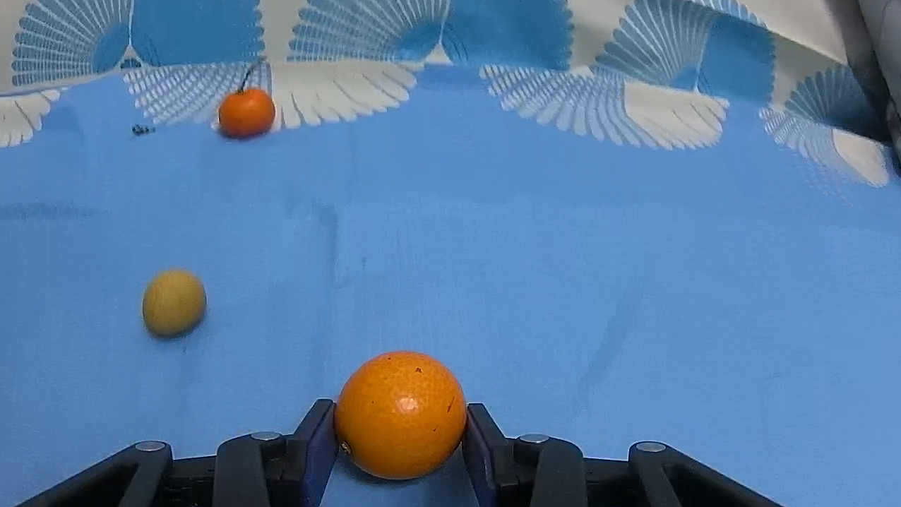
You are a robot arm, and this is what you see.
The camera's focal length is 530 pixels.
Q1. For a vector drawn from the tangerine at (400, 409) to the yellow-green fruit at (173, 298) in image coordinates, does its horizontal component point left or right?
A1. left

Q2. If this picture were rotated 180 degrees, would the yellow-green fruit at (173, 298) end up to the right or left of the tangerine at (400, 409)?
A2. right

